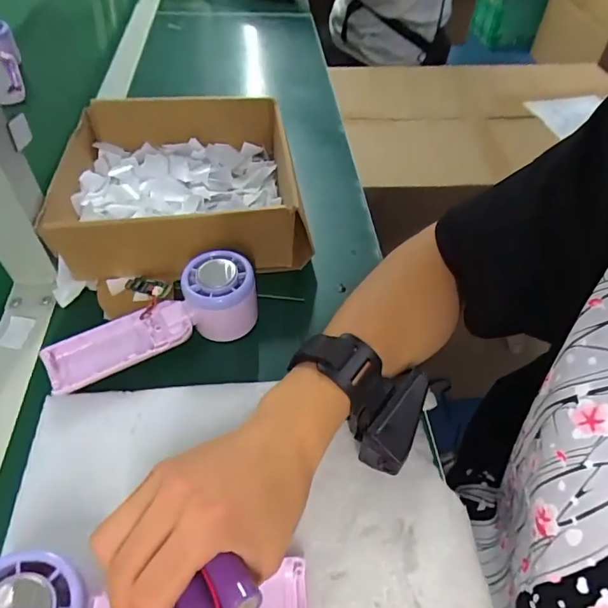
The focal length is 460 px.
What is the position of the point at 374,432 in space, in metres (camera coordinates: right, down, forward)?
(0.044, 0.080, 0.291)

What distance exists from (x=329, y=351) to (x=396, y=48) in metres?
1.016

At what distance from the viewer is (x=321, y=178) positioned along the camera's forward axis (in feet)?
1.755

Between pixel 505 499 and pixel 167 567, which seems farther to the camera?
pixel 505 499

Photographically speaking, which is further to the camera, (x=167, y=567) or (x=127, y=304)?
(x=127, y=304)

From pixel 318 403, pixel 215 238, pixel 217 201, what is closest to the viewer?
pixel 318 403

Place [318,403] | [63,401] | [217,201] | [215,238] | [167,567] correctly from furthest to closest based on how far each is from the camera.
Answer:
[217,201], [215,238], [63,401], [318,403], [167,567]

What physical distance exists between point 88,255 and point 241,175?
0.201 metres

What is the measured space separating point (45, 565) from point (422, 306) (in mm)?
279

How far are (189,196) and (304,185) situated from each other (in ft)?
0.415

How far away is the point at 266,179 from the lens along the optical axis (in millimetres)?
501

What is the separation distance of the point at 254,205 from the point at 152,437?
10.00 inches

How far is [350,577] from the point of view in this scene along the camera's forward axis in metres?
0.272

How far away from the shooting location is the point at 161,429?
12.95 inches

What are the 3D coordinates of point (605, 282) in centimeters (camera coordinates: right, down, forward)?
(14.4, -1.1, 22.3)

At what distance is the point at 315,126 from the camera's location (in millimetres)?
621

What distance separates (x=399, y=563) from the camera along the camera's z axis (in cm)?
27.6

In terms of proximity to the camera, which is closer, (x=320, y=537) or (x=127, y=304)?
(x=320, y=537)

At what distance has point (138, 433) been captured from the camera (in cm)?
32.6

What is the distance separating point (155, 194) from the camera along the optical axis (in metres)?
0.468

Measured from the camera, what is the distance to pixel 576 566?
215 millimetres

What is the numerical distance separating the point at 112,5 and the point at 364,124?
2.173 metres

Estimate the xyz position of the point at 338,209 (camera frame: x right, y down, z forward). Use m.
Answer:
(0.037, -0.102, 0.501)
